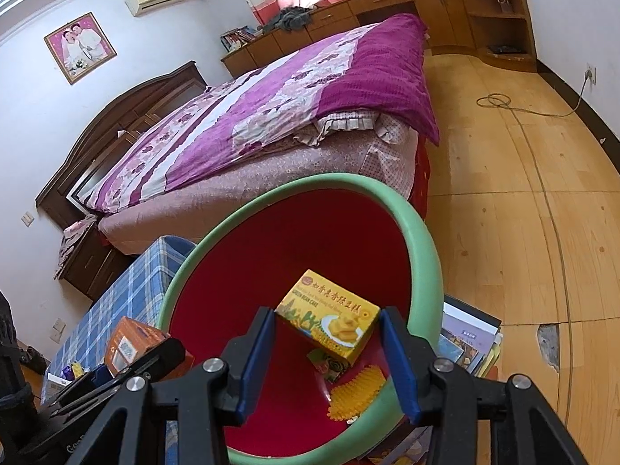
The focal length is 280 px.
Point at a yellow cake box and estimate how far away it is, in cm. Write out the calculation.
Position in the image: (330, 318)
Opposite edges: (312, 339), (345, 288)
Size in pixels = sqrt((345 - 312)^2 + (339 - 288)^2) = 61 px
Physical size: about 2.6 cm
Depth = focal length * physical size / size in pixels = 280 * 2.6 / 61 = 11.9 cm
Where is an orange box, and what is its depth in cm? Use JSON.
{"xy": [124, 345], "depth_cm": 14.0}
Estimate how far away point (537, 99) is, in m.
1.058
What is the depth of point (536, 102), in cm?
105.2
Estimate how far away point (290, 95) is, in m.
0.714
